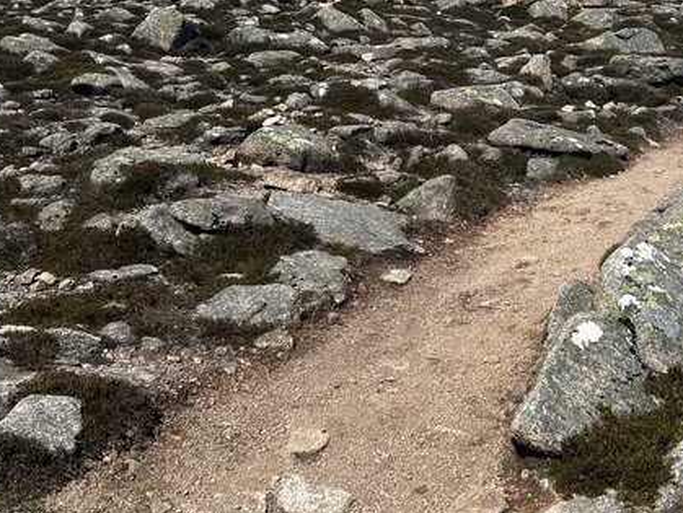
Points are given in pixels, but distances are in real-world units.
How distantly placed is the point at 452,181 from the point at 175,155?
7.55 meters

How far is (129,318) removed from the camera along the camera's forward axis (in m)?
13.2

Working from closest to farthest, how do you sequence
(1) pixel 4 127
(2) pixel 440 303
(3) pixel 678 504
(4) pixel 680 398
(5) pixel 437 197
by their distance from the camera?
(3) pixel 678 504
(4) pixel 680 398
(2) pixel 440 303
(5) pixel 437 197
(1) pixel 4 127

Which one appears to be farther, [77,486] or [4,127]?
[4,127]

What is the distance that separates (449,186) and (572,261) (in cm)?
440

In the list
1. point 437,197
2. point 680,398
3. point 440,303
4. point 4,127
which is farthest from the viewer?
point 4,127

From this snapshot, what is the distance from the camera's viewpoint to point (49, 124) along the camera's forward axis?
80.5 ft

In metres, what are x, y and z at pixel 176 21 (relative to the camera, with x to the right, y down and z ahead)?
(-8.24, -11.91, 37.63)

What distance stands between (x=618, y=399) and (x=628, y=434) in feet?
2.00

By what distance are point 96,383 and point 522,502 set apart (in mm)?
6034

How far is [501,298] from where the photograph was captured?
1423 cm

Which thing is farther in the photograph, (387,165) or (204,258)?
(387,165)

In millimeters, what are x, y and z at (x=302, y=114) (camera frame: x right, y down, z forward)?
(-1296, -4851, 25107)

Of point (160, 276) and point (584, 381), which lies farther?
point (160, 276)

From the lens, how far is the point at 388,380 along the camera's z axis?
472 inches

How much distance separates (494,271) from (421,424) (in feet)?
18.6

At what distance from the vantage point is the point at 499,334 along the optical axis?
12.8 metres

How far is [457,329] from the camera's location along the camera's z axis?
43.7 ft

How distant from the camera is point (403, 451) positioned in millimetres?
10203

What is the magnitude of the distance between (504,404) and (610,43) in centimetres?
3233

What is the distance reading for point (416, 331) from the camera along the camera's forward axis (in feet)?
44.3

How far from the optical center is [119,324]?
13.0 metres

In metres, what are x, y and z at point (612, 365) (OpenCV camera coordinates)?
(3.71, 1.50, 9.90)
